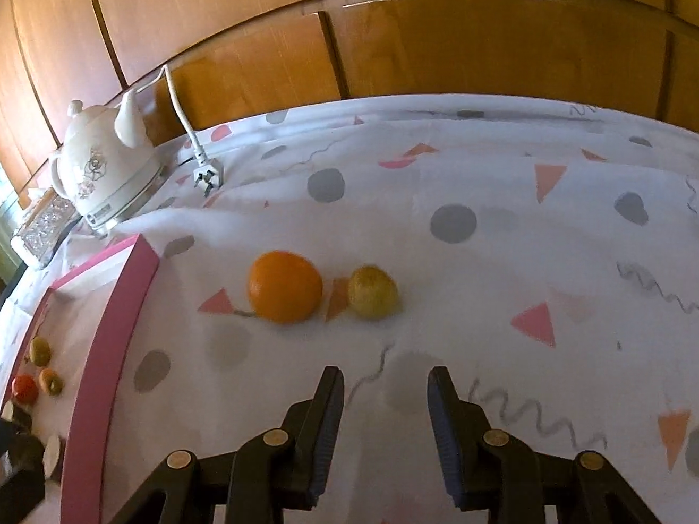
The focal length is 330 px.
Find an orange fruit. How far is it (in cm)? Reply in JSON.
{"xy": [284, 285], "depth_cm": 15.4}
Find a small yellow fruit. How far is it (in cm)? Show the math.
Pixel: (372, 292)
Edges: (367, 265), (377, 319)
Apparent size = √((377 - 367)² + (319 - 265)²) = 55 px
Actual size ≈ 2.7 cm
Depth = focal length × actual size / apparent size = 330 × 2.7 / 55 = 16.2 cm
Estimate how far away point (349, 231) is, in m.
0.211
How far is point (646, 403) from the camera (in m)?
0.109
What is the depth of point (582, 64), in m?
0.235
